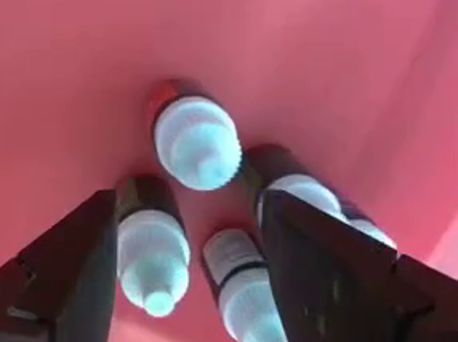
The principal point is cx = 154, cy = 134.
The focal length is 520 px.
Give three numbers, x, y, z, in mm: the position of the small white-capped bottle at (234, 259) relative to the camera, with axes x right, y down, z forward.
[21, 33, 137]
